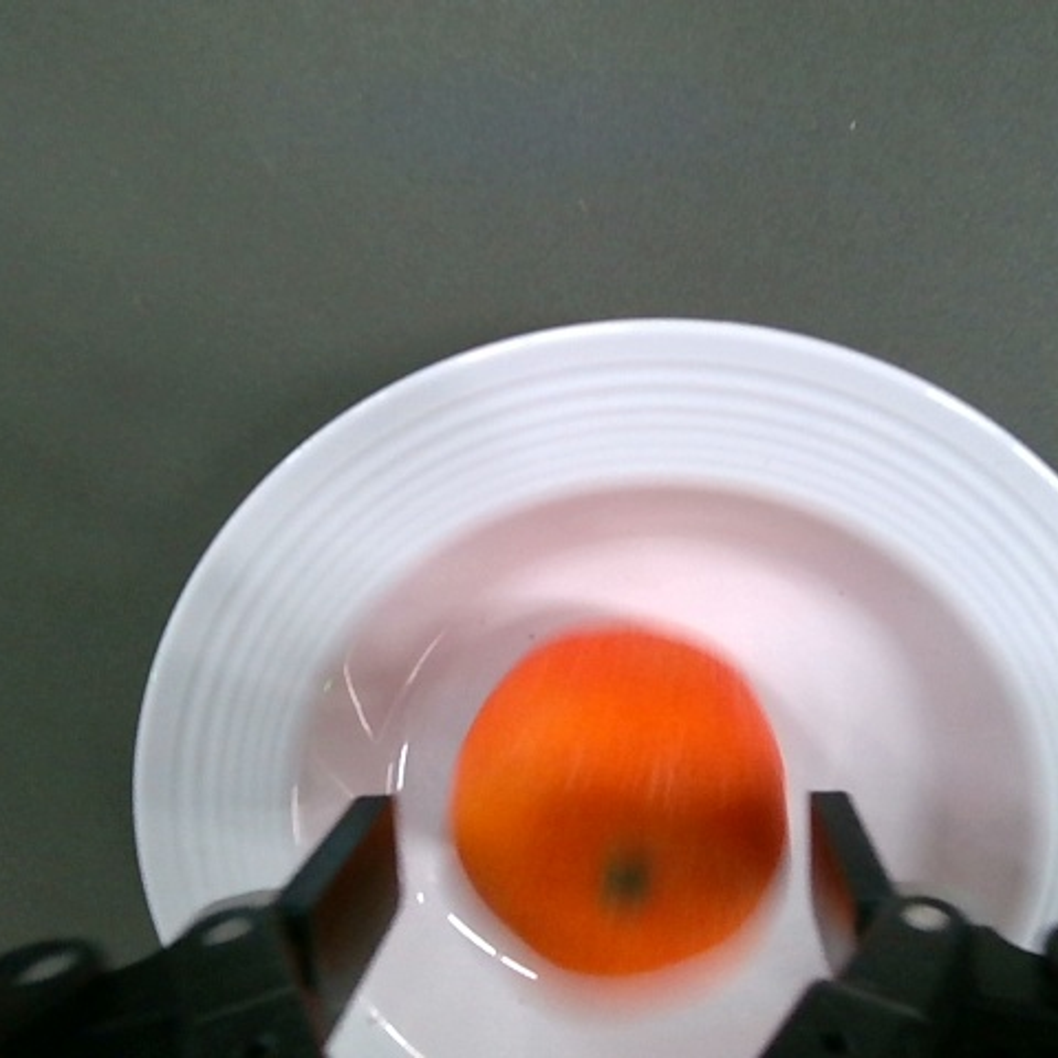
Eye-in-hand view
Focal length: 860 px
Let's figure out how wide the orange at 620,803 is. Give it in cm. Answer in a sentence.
The orange at 620,803 measures 6.2 cm across.
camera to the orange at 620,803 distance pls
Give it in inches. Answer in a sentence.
The orange at 620,803 is at a depth of 5.7 in.
